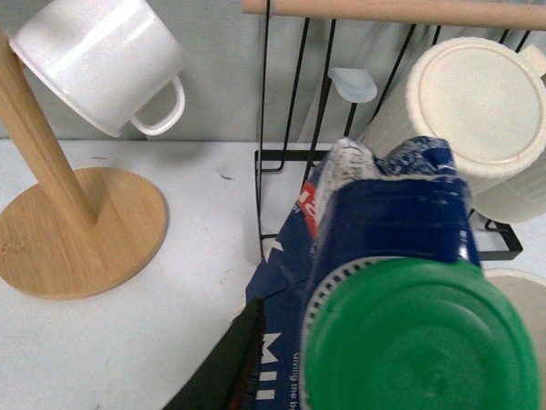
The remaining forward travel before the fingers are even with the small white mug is 12 centimetres.
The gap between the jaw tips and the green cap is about 5 centimetres.
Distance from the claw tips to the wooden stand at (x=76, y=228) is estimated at 23 centimetres.
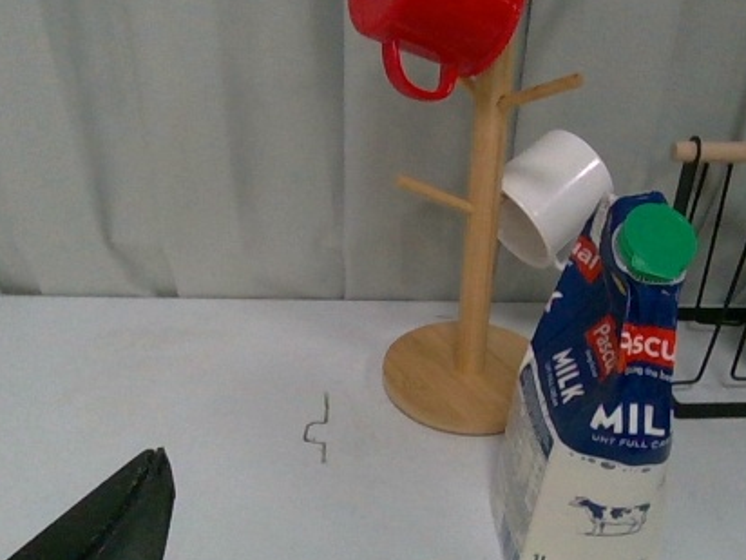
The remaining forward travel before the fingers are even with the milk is 16 centimetres.
